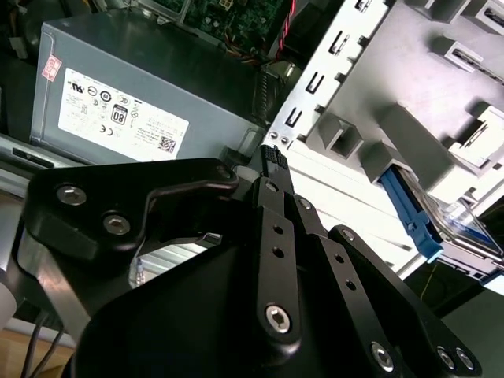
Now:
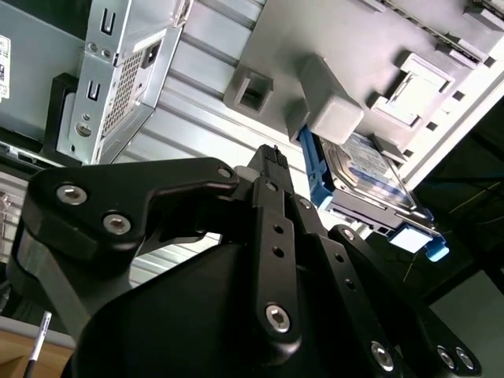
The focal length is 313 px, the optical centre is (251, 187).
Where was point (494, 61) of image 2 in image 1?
out of view
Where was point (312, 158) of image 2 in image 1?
[405, 205]
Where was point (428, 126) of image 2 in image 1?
[494, 166]
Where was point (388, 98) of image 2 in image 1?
[462, 144]
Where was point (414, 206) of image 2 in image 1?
[502, 252]
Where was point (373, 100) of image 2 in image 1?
[448, 145]
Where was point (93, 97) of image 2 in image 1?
hidden
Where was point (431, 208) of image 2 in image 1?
hidden
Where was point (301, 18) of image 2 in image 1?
[388, 74]
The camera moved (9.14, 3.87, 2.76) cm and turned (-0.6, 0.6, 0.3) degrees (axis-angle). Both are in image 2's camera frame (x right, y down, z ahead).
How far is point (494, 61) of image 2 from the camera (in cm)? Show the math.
Same point in image 1: out of view, so can't triangulate
Depth: about 31.7 cm
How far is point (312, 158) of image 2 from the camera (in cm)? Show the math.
Same point in image 1: (405, 205)
Lens distortion: small
With the camera's turn undone = (405, 205) rotated by (0.6, -0.6, -0.3) degrees = (401, 201)
Parallax in x = 401 - 312 = 89 px
Pixels from centre = 401 - 251 = 150 px
Depth = (focal length * move right - pixels from centre * move ahead) / parallax = (313 * 9.14 - 150 * 2.76) / 89 = (2860.82 - 414) / 89 = 2446.82 / 89 = 27.5 cm
